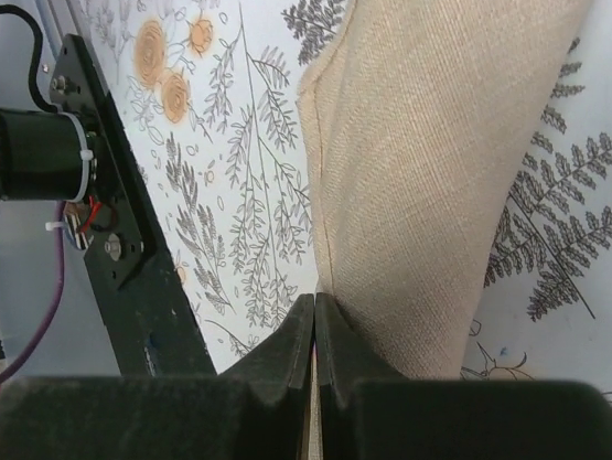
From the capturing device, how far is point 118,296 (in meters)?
0.332

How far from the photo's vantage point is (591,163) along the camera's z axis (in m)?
0.114

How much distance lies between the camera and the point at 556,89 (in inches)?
4.71

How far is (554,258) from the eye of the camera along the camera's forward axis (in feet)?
0.399

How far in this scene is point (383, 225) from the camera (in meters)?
0.119

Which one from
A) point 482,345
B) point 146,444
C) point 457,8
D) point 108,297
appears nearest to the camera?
point 146,444

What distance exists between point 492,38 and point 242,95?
5.33 inches

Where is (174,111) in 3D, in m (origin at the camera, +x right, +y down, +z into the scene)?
(-0.076, -0.068, 0.256)

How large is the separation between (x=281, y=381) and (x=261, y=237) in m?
0.136

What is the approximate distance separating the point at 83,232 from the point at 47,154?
0.088m

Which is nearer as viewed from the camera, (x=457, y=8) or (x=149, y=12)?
(x=457, y=8)

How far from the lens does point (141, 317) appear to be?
0.307m

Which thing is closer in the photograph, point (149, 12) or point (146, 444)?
point (146, 444)

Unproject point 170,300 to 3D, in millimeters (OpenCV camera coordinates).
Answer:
(-87, 45, 278)

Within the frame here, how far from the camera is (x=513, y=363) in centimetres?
13.1

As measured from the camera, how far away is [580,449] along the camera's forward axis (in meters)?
0.029

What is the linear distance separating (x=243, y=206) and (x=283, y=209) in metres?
0.030

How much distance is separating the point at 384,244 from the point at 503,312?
0.154 feet

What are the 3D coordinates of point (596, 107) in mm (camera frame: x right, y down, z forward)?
(77, -33, 113)

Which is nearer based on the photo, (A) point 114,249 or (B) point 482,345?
(B) point 482,345

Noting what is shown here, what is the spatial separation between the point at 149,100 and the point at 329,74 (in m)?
0.158

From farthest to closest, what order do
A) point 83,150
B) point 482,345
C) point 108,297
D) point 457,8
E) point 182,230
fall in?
point 108,297
point 83,150
point 182,230
point 482,345
point 457,8

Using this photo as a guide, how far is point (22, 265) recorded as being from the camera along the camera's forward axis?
1.697 ft
